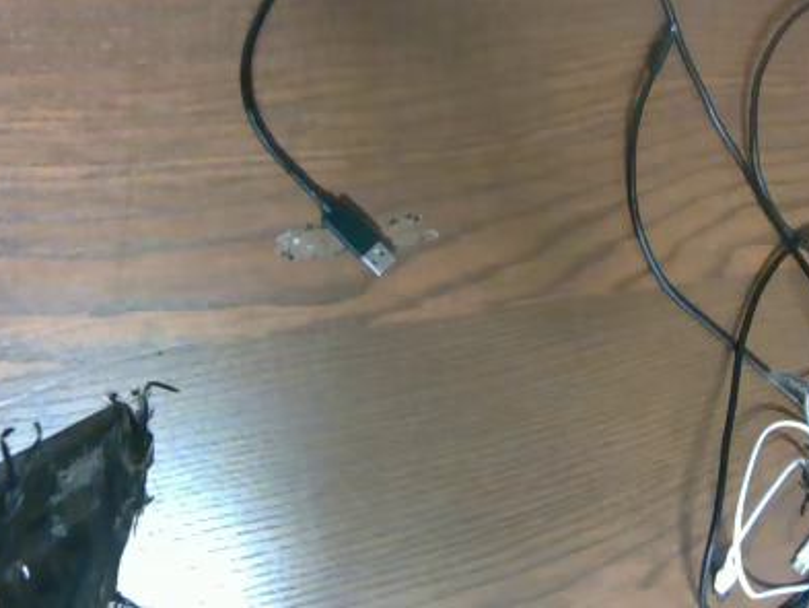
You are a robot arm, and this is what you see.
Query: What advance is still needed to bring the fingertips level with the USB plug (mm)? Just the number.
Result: 233
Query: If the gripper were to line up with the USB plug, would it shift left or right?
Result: left
